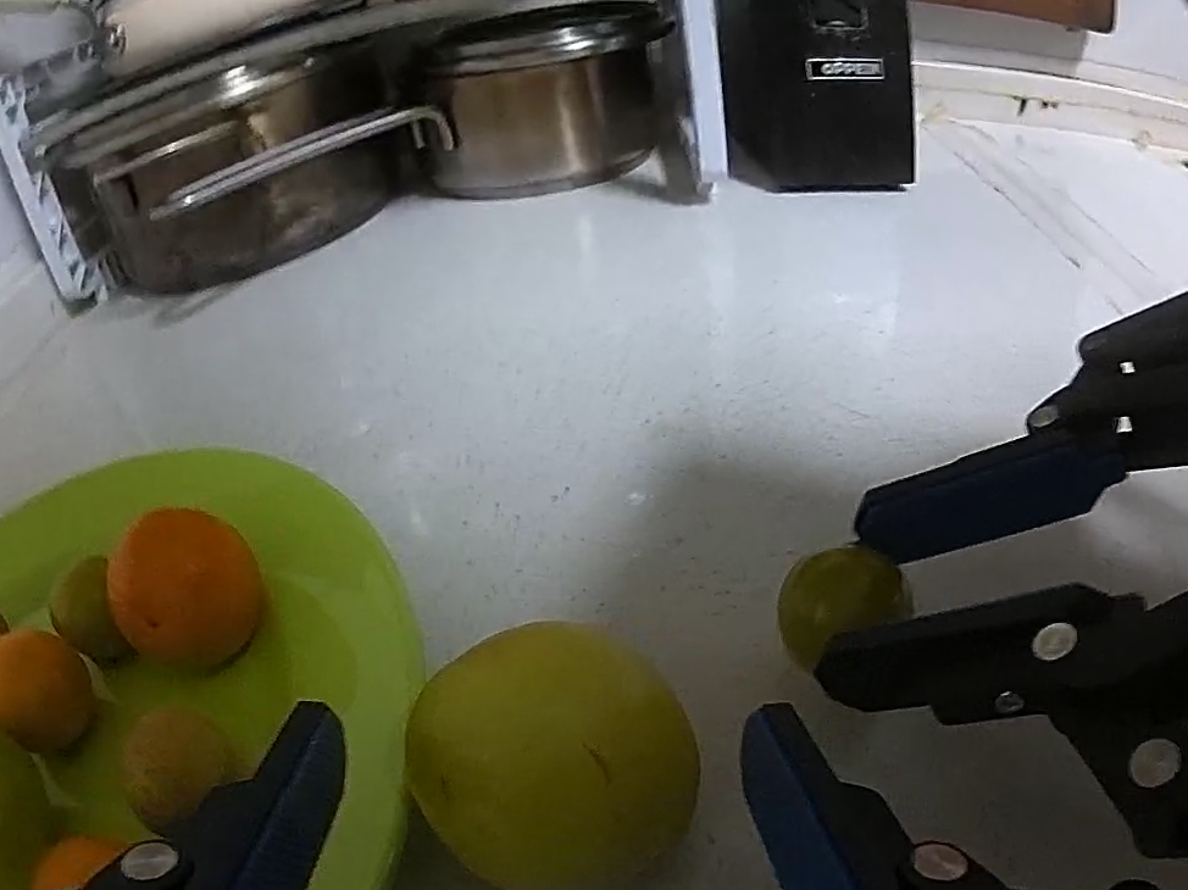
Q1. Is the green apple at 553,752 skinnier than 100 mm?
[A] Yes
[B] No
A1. [A] Yes

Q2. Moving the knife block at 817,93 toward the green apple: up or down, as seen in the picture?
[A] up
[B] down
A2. [B] down

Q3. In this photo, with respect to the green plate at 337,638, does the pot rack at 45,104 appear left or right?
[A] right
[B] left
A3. [B] left

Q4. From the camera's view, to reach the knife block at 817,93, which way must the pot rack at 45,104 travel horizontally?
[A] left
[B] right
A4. [B] right

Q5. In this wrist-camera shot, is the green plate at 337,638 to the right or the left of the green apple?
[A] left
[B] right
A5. [A] left

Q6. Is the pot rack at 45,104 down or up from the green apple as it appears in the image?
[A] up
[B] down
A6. [A] up

